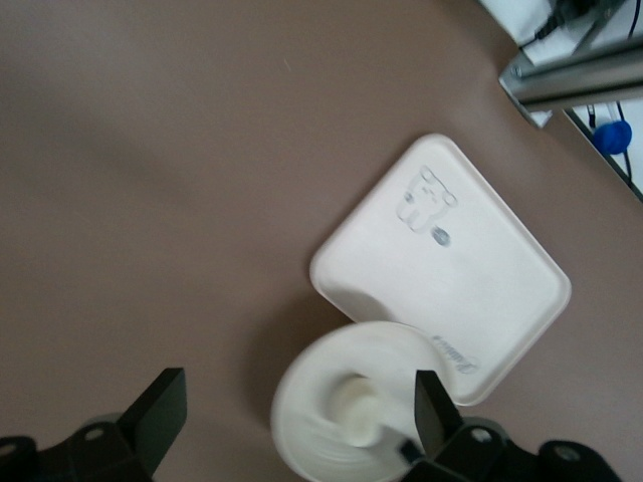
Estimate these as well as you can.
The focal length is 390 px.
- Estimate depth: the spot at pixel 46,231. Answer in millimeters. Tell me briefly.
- Approximately 348 millimetres.
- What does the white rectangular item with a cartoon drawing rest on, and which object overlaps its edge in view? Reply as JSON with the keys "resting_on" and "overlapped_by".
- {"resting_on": "brown surface", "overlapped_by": "round white object with a raised center"}
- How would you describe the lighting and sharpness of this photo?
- The lighting is dim and uneven with soft shadows, and the image looks slightly soft.
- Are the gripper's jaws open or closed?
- Open, jaws apart
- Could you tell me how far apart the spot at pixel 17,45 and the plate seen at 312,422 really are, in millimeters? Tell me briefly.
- About 459 millimetres.
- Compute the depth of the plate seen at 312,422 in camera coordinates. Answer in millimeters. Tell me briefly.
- 454 millimetres or so.
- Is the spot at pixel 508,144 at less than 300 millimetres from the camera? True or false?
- False.
